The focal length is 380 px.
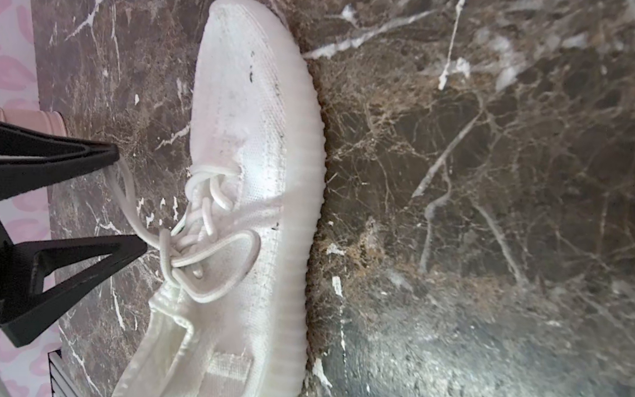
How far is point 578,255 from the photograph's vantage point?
0.438ft

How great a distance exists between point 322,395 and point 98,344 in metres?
0.439

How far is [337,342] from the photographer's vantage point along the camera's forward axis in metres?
0.217

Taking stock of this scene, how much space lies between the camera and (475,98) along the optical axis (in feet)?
0.517

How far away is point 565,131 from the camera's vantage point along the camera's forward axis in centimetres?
13.6

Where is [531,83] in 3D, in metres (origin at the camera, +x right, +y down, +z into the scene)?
(0.082, -0.041, 0.143)

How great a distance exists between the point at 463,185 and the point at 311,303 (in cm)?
11.7

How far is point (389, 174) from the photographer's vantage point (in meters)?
0.188

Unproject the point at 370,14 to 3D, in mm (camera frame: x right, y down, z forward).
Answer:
(27, -85, 192)

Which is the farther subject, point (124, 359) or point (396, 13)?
point (124, 359)

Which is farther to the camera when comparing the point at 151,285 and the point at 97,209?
the point at 97,209

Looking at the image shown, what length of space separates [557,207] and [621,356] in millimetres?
54

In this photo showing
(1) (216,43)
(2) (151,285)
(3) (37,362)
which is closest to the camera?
(1) (216,43)

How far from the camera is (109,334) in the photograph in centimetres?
49.2

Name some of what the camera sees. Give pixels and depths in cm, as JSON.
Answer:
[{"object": "white shoe", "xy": [256, 203], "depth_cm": 21.1}]

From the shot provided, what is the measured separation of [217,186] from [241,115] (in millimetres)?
40

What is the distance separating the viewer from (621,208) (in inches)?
4.91

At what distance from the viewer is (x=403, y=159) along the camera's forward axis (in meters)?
0.182
